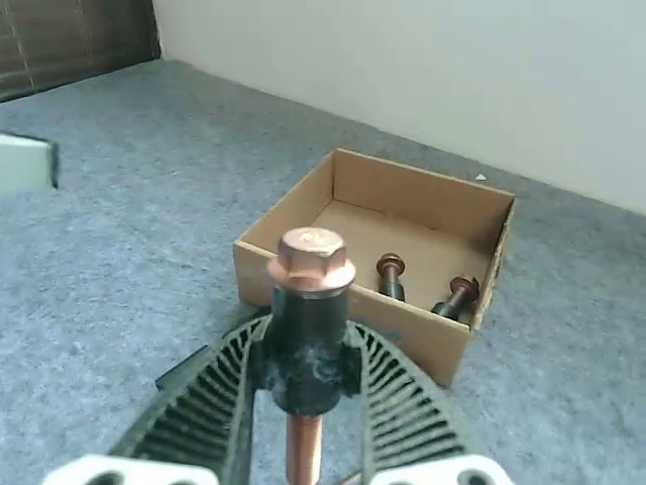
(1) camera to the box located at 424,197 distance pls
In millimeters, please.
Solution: 370 millimeters
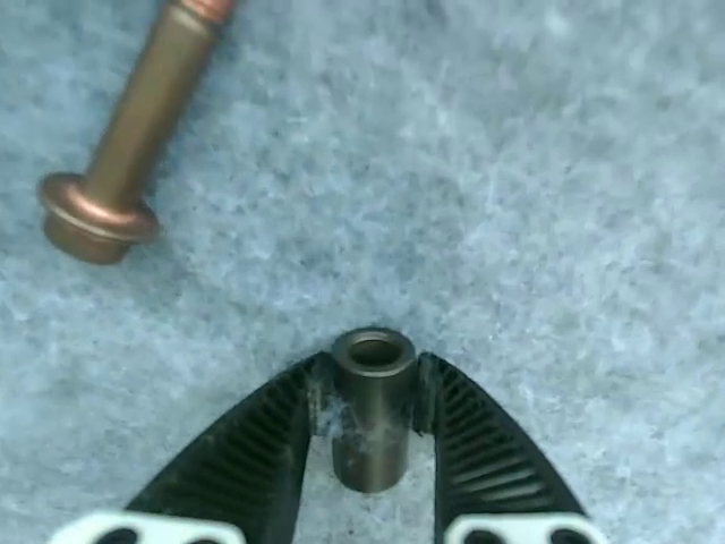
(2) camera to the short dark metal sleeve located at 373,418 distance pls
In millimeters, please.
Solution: 107 millimeters
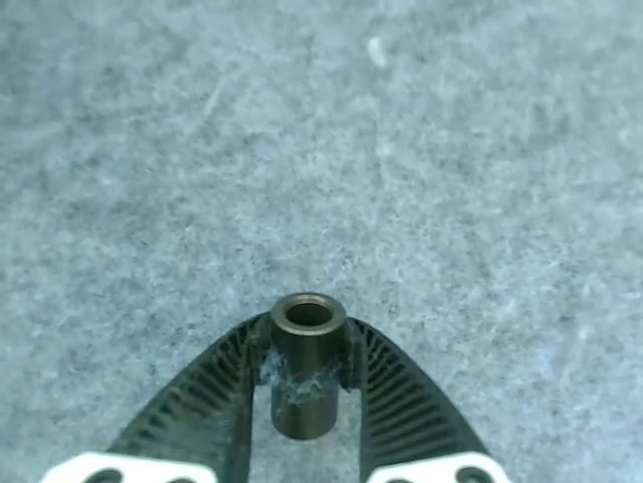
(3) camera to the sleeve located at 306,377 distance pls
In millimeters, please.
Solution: 111 millimeters
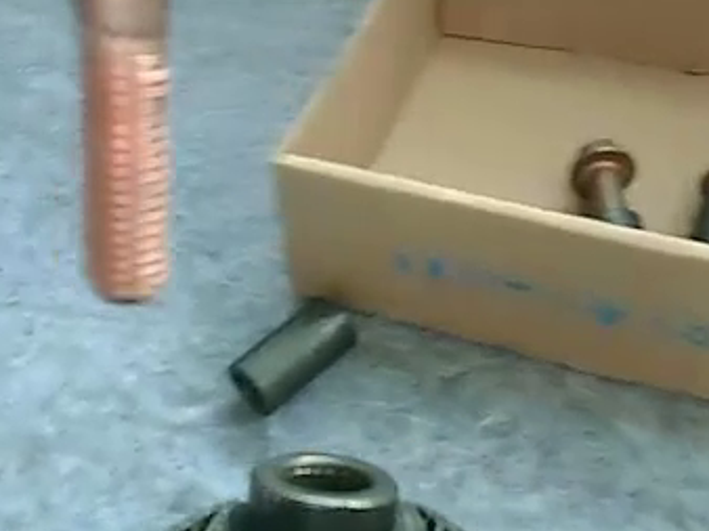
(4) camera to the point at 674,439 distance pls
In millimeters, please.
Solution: 246 millimeters
